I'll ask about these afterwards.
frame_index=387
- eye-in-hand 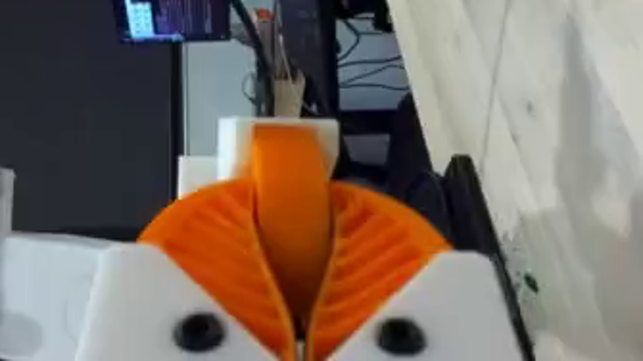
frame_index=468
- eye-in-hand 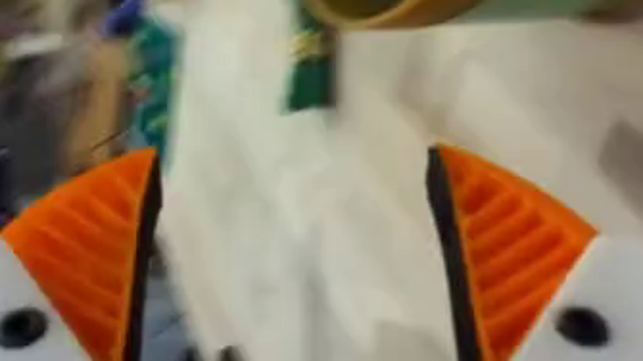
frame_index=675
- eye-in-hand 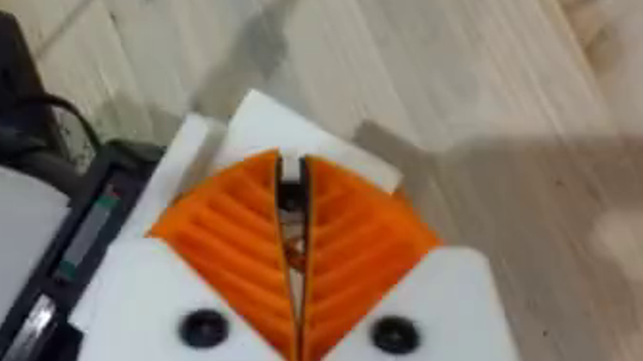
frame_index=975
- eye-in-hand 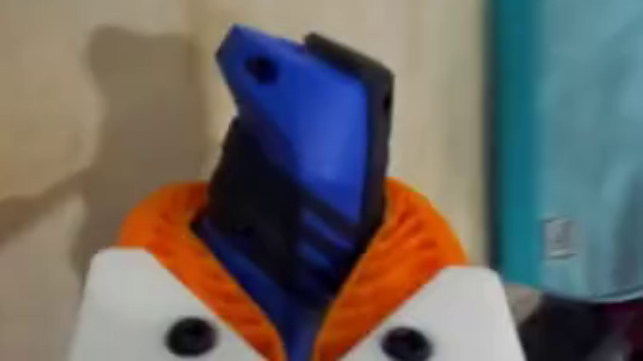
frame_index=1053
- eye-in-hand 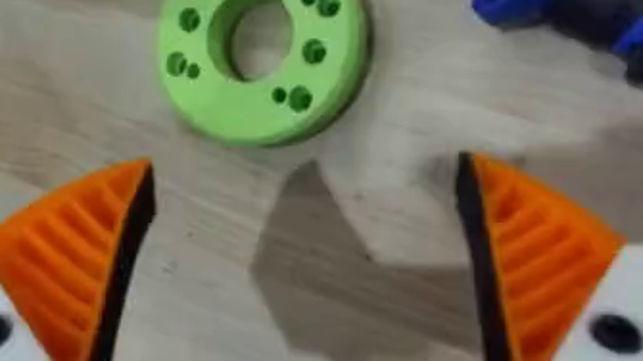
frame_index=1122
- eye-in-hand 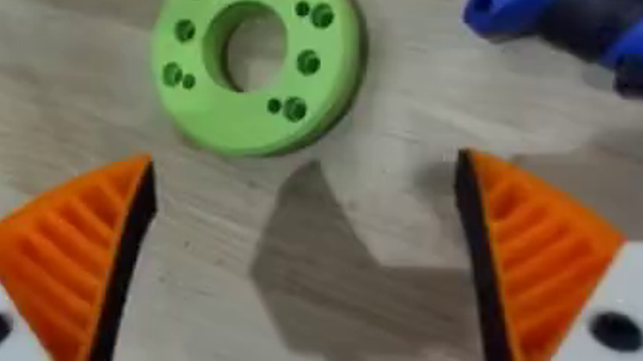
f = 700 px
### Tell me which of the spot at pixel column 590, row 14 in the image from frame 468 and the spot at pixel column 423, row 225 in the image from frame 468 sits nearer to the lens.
spot at pixel column 590, row 14 in the image from frame 468

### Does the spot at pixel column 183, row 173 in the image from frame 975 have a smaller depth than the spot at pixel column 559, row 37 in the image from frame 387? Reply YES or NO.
YES

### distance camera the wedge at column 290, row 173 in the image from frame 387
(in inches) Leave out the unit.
7.0

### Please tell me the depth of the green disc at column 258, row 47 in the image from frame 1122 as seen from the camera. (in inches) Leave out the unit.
11.8

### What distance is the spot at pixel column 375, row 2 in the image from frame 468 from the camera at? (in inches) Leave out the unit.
10.2

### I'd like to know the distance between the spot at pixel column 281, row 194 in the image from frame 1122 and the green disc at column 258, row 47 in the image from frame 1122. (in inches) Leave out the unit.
2.5

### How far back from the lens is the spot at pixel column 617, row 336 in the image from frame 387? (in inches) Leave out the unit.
13.1

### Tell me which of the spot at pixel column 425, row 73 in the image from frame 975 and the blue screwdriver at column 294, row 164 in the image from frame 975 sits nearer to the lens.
blue screwdriver at column 294, row 164 in the image from frame 975

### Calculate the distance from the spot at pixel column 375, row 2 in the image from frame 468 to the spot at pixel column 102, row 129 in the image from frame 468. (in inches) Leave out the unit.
57.5

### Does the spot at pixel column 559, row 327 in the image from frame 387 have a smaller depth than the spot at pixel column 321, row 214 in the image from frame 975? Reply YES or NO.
NO

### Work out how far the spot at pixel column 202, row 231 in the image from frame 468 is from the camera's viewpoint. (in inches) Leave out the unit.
26.7

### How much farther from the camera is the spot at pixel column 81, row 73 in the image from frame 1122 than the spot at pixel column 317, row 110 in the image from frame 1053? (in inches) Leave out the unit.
2.3

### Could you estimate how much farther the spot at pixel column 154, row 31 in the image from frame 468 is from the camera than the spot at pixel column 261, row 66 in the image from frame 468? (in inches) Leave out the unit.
11.0

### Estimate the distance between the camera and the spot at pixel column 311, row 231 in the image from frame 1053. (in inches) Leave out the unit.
11.5

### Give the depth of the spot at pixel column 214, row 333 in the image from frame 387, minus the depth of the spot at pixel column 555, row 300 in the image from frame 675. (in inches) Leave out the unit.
-8.5

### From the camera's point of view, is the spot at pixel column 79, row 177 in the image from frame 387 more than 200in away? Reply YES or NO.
NO

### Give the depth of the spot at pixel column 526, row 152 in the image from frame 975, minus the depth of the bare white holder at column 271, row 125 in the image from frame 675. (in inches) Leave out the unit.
7.5

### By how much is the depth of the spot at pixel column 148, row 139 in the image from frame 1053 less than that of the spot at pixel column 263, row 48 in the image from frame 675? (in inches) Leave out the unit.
3.0

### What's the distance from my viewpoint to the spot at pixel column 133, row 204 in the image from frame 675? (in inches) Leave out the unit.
7.9

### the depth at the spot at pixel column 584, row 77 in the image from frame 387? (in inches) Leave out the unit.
13.7

